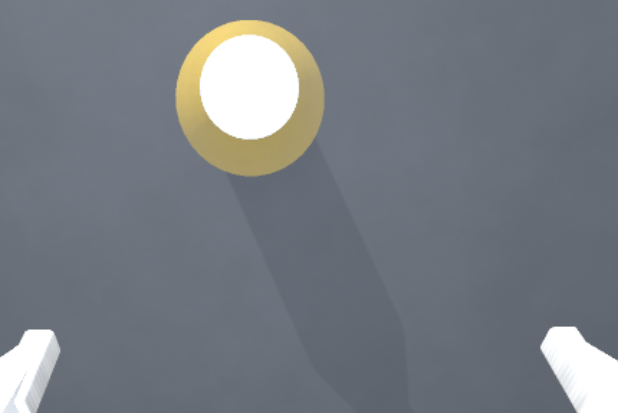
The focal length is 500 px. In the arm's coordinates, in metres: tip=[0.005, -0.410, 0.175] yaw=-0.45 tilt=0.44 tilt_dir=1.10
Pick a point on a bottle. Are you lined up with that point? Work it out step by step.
Bottle: at (250, 98)
Going straight down, the gripper lands at: (269, 203)
Gap right in the image ≈ -0.012 m
Gap up in the image ≈ 0.054 m
Image right, in the arm's axes = (cos(yaw), sin(yaw)) = (cos(-0.45), sin(-0.45)) = (0.900, -0.435)
Image up, in the arm's axes = (-sin(yaw), cos(yaw)) = (0.435, 0.900)
Move = gap right × image right + gap up × image up = -0.012 × (0.900, -0.435) + 0.054 × (0.435, 0.900) = (0.013, 0.054) m
Goal = tip + move = (0.005, -0.410) + (0.013, 0.054) = (0.018, -0.356) m
Length of the move = √(0.013² + 0.054²) = 0.056 m
Lined up (within 0.02 m)? 0.056 ≥ 0.02, so no
